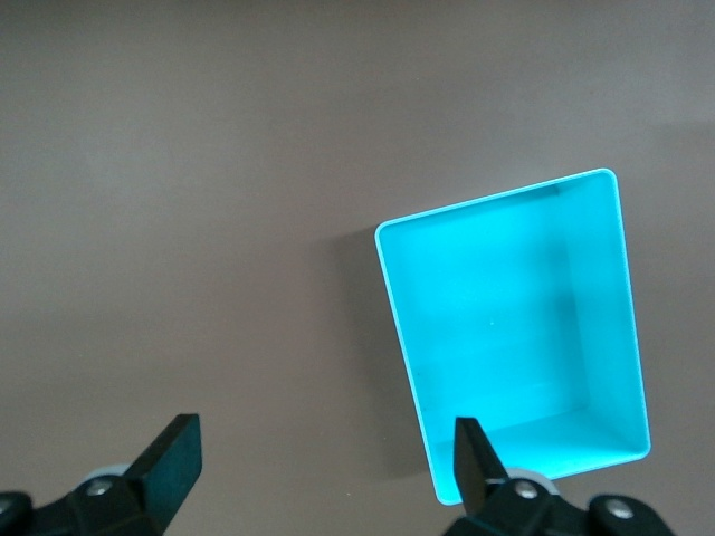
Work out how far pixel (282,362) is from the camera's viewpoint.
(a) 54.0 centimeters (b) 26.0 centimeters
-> (a) 54.0 centimeters
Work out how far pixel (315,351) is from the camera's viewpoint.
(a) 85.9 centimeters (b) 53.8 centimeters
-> (b) 53.8 centimeters
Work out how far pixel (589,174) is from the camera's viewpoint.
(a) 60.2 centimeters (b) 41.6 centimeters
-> (b) 41.6 centimeters
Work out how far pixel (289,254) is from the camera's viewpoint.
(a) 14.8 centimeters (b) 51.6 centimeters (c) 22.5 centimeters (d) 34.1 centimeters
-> (b) 51.6 centimeters
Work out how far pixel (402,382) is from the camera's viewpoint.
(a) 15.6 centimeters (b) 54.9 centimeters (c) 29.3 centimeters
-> (b) 54.9 centimeters
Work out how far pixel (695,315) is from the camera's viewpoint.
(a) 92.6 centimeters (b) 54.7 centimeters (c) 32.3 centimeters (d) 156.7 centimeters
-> (b) 54.7 centimeters
